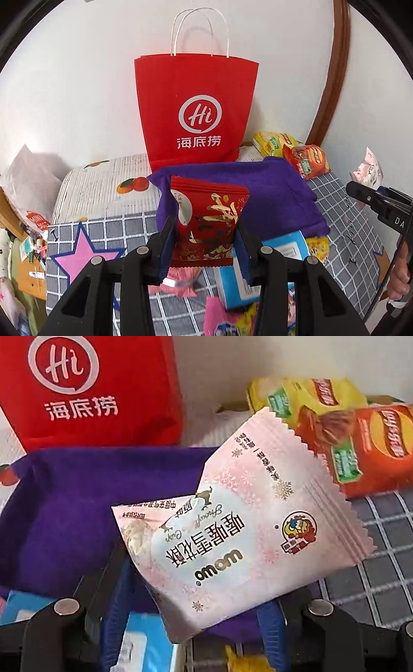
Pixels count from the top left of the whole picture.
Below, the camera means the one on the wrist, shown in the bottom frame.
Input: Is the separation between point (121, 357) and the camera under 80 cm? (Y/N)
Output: Y
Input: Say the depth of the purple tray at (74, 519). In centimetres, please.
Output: 36.7 cm
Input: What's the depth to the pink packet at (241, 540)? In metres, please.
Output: 0.086 m
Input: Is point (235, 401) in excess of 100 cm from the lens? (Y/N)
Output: N
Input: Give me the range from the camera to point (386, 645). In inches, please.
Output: 2.7 in
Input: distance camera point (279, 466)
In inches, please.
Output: 3.3 in
